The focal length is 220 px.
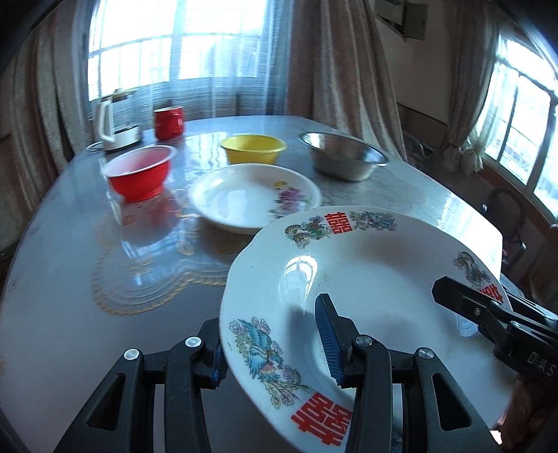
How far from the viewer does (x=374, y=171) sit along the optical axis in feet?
1.367

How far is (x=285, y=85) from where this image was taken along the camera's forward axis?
89.3 centimetres

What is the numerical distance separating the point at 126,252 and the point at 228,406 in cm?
17.2

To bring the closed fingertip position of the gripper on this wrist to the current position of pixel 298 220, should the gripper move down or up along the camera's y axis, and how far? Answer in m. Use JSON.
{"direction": "up", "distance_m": 0.051}

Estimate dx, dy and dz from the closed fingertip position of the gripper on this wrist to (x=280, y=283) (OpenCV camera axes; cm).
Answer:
(0.2, -1.2, -1.1)

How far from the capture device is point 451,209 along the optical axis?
0.355 m

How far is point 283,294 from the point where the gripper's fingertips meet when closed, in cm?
1.5

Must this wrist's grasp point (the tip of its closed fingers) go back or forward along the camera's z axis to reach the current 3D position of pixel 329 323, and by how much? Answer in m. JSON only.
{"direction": "back", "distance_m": 0.044}

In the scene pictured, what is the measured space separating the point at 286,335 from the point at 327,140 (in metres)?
0.395

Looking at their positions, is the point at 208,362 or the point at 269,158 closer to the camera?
the point at 208,362

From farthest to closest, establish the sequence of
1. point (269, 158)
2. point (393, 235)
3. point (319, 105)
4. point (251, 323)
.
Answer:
point (319, 105)
point (269, 158)
point (393, 235)
point (251, 323)

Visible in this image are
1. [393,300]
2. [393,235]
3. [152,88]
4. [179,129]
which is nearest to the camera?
[393,300]

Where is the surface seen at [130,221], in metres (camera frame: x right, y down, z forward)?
(-0.179, -0.027, 0.216)

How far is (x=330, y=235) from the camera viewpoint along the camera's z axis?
0.511 ft

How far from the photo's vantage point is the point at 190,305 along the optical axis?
0.150 meters

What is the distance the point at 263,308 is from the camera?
0.334 feet

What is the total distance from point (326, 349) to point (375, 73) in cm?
149.4

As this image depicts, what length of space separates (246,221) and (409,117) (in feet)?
8.018

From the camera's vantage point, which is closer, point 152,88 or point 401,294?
point 401,294

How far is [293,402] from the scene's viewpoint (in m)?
0.064

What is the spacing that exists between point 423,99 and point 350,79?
140.7 cm

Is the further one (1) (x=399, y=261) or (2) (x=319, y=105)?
(2) (x=319, y=105)

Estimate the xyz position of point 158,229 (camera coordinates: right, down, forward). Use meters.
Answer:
(-0.130, -0.015, 0.209)

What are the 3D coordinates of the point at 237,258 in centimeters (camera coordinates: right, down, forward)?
(-2.1, 0.8, 11.4)

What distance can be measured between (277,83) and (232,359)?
124.9 centimetres

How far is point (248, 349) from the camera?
3.07 inches

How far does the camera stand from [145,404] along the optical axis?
4.7 cm
